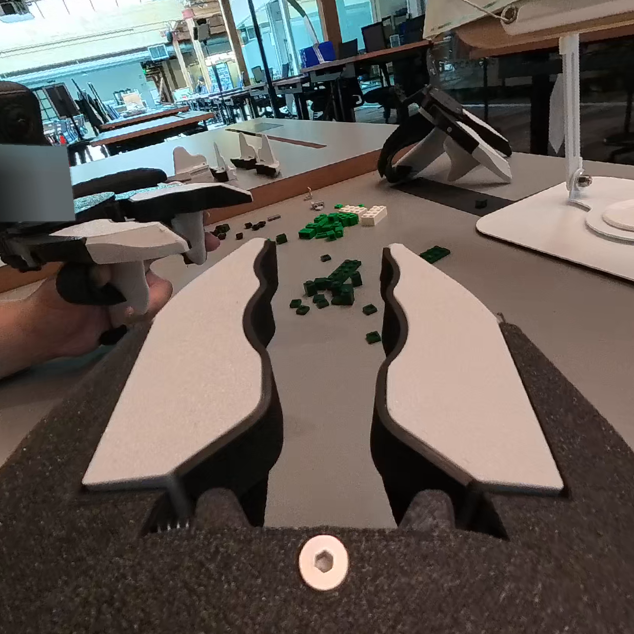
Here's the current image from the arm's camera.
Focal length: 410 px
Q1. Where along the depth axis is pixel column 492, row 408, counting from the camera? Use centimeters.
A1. 7.5 cm.

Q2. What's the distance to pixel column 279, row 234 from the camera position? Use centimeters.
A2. 47.9 cm.

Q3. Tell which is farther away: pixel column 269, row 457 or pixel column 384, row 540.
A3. Pixel column 269, row 457.

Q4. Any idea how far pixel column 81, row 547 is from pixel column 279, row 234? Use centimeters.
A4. 44.1 cm.

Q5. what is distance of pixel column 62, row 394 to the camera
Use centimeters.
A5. 30.2 cm.

